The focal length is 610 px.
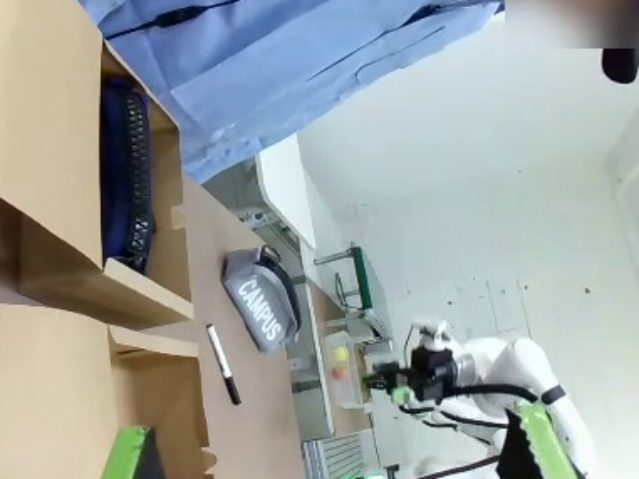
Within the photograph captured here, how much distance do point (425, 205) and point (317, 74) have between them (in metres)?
3.040

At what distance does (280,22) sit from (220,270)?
418 millimetres

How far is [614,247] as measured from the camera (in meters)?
3.566

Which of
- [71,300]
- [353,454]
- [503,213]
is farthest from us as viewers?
[503,213]

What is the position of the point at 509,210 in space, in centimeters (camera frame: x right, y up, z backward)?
(119.9, 19.3, -372.8)

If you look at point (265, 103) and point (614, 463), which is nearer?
point (265, 103)

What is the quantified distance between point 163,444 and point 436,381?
0.627m

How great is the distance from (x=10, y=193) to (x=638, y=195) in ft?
12.414

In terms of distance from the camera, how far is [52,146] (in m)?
0.409

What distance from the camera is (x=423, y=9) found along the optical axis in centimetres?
81.4

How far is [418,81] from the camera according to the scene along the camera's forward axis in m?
2.978

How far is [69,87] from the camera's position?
45.3cm

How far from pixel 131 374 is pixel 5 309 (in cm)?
30.4

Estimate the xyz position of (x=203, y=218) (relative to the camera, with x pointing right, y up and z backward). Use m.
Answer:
(-0.186, 0.035, -0.967)

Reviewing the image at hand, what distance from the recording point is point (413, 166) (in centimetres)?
363.6

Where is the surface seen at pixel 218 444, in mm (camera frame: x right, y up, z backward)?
(-140, -286, -809)

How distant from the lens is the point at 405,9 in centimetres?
77.7

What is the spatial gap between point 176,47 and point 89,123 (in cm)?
32.4

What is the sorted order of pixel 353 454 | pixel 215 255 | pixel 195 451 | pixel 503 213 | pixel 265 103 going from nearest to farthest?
pixel 195 451 < pixel 265 103 < pixel 215 255 < pixel 353 454 < pixel 503 213

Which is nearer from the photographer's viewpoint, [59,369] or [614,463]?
[59,369]

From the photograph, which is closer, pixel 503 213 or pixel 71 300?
pixel 71 300

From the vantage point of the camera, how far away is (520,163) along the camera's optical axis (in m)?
3.694

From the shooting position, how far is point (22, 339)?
1.118 ft
